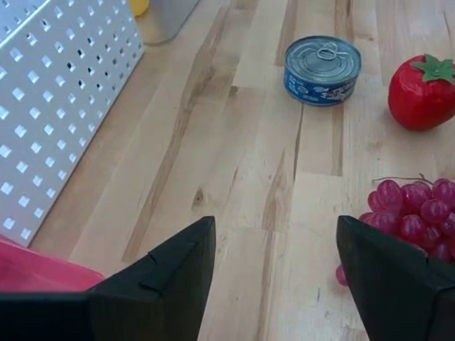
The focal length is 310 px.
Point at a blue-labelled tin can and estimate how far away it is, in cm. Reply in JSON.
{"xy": [321, 57], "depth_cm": 32.5}
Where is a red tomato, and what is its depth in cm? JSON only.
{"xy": [427, 81], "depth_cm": 27.1}
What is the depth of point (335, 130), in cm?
32.0
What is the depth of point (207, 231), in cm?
9.1
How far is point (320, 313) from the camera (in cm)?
22.2
